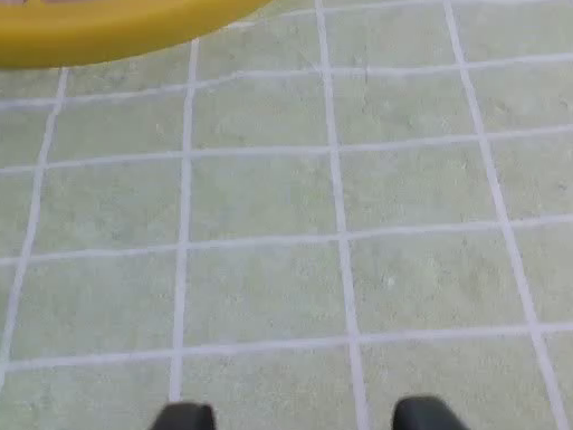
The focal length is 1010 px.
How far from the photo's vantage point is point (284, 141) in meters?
0.332

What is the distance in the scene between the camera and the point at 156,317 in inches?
11.07

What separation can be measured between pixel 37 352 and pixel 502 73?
0.597ft

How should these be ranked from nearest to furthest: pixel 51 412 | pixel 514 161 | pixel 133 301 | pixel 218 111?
pixel 51 412
pixel 133 301
pixel 514 161
pixel 218 111

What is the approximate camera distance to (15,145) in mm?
342

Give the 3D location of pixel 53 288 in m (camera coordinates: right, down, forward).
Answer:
(-0.068, 0.021, 0.292)

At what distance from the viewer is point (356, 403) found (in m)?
0.256

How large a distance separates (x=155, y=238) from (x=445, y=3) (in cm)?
15.4

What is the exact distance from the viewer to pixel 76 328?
0.920ft

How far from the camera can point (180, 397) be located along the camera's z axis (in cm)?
26.1

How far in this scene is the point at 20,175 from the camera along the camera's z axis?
33.0cm

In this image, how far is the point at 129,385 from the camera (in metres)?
0.265

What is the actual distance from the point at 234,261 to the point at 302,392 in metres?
0.051

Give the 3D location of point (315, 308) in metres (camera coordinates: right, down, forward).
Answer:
(0.008, 0.026, 0.279)

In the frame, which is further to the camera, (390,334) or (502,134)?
(502,134)

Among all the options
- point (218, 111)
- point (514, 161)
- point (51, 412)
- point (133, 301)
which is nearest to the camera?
point (51, 412)

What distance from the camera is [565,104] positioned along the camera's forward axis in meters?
0.335

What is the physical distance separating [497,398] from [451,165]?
0.088 meters

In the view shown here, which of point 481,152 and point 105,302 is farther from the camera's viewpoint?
point 481,152

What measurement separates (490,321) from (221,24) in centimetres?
16.9

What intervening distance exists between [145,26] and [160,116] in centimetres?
4.2

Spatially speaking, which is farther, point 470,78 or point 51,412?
point 470,78

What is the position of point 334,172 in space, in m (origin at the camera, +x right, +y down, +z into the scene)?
(0.015, -0.013, 0.319)
